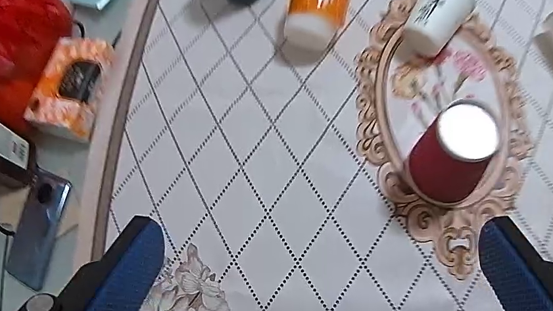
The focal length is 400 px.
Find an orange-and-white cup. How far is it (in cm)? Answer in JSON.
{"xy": [317, 8], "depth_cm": 48.3}
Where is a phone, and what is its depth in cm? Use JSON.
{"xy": [41, 238], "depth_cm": 42.1}
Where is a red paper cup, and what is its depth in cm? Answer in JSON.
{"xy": [450, 164], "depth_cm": 35.5}
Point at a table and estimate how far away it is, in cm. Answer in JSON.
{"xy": [290, 215], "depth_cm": 43.5}
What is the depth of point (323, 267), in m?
0.404
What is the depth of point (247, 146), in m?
0.476
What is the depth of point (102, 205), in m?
0.448
